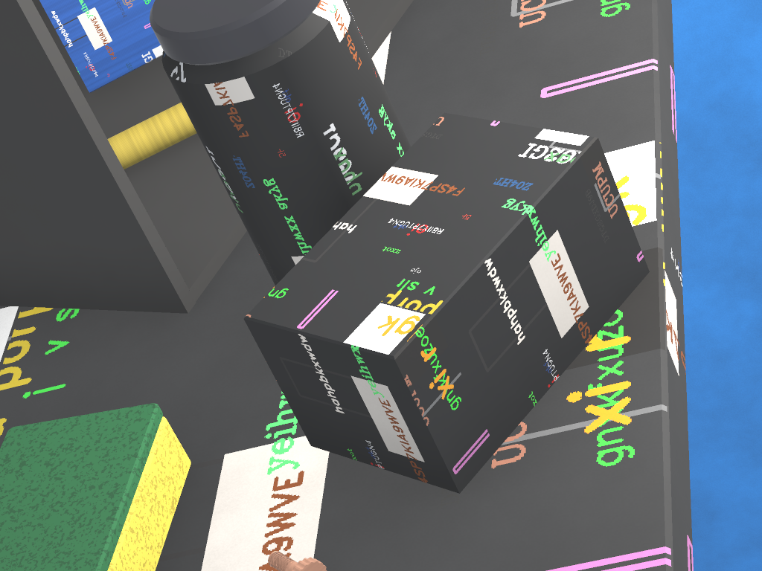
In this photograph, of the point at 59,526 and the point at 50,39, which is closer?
the point at 59,526

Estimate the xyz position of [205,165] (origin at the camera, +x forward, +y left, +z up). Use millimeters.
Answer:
(1011, 81, 55)

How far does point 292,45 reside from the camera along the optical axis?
2.656 feet

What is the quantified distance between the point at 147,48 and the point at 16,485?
0.340 m

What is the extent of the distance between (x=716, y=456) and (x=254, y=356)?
86.2 cm

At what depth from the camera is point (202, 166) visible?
101.2 centimetres

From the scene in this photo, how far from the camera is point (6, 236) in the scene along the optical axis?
956mm

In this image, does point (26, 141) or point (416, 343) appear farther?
point (26, 141)

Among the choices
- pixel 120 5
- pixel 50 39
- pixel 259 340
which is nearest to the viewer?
pixel 259 340

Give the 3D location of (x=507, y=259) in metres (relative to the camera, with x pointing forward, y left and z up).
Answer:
(0.779, -0.045, 0.009)

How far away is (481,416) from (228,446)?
0.119 m

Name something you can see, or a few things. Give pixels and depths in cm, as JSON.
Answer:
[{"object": "box", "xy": [451, 297], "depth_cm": 76.1}]

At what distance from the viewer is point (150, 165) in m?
1.030

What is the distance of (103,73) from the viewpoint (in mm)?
1104

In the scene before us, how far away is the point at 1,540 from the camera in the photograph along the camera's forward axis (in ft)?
2.637

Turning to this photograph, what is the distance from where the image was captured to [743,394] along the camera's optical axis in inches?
64.98

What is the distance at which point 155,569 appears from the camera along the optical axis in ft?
2.666

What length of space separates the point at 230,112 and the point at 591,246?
0.143 meters
